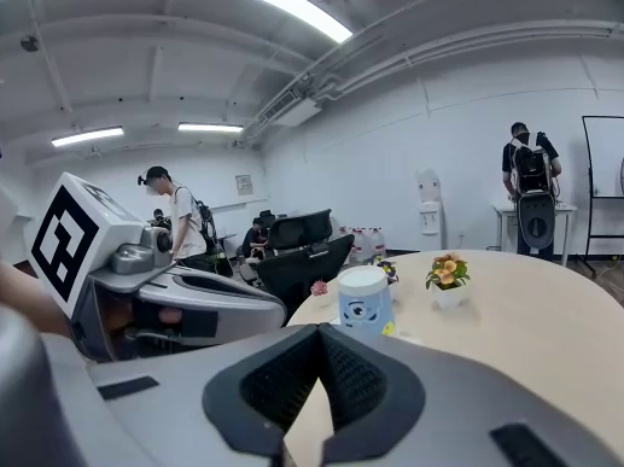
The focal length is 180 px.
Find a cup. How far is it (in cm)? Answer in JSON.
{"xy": [365, 298], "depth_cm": 16.8}
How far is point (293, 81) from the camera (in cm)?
220.6
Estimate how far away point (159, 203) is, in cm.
316.6
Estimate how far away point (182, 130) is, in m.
3.093
